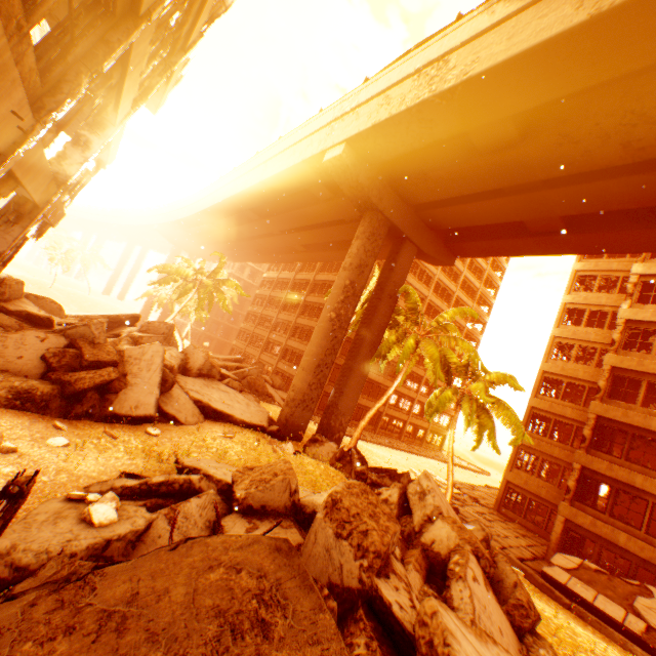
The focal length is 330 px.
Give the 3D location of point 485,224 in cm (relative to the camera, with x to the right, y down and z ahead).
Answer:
(960, -629, 2002)

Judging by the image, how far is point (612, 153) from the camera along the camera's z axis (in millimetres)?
11500

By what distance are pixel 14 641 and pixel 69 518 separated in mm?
2943

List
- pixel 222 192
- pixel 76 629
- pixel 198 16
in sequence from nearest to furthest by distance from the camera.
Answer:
pixel 76 629, pixel 198 16, pixel 222 192

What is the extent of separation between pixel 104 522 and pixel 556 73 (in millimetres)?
15496

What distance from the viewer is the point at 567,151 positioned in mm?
12109

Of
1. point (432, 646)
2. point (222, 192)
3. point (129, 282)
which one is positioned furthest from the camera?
point (129, 282)

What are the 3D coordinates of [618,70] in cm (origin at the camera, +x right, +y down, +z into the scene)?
(812, -720, 916)

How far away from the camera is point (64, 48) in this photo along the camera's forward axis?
14.8 feet

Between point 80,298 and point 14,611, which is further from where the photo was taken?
point 80,298

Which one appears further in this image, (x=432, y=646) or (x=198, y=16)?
(x=198, y=16)

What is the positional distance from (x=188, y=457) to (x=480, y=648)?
323 inches

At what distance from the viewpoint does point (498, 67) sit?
33.9 feet

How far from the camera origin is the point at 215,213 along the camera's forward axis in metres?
35.2

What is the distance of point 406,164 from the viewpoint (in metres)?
17.6

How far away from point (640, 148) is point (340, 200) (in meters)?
14.9

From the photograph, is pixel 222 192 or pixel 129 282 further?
pixel 129 282

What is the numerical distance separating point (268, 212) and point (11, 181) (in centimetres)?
2622

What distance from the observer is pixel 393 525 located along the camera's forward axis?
5359 mm

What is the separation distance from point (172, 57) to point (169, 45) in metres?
0.87

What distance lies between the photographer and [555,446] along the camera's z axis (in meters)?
23.9

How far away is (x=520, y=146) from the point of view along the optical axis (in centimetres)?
1286

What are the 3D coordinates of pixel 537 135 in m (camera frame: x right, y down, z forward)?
(7.93, -7.27, 12.41)
